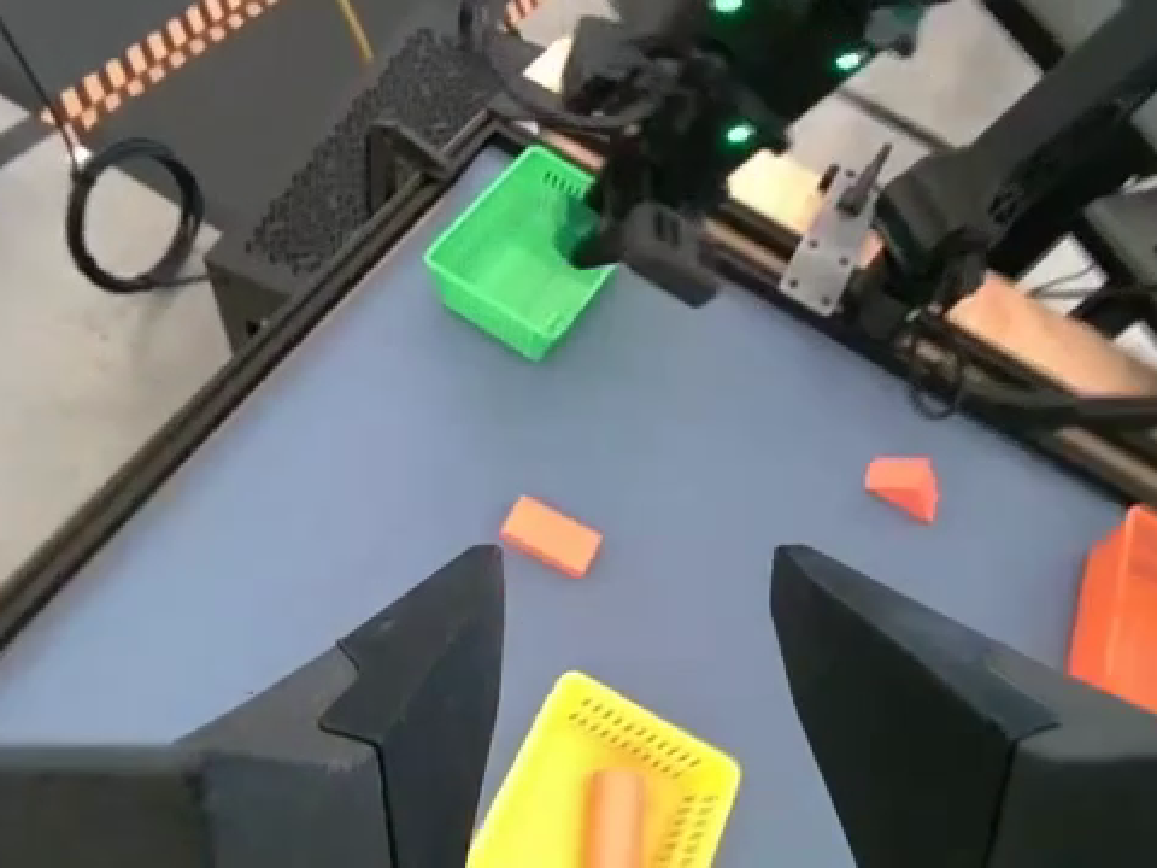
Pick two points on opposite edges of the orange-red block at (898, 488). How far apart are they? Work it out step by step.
Actual span ≈ 5.2 cm
Opposite edges: (865, 486), (935, 491)
Span in pixels = √((935 - 865)² + (491 - 486)²) = 70 px
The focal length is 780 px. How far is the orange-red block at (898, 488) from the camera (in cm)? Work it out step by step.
Distance from the camera = focal length · actual span / span in pixels = 780 · 5.2 / 70 = 57.9 cm
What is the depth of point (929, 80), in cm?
233.5
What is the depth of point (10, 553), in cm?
119.0
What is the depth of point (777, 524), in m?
0.580
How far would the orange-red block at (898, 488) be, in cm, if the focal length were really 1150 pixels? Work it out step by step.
Distance from the camera = focal length · actual span / span in pixels = 1150 · 5.2 / 70 = 85.4 cm
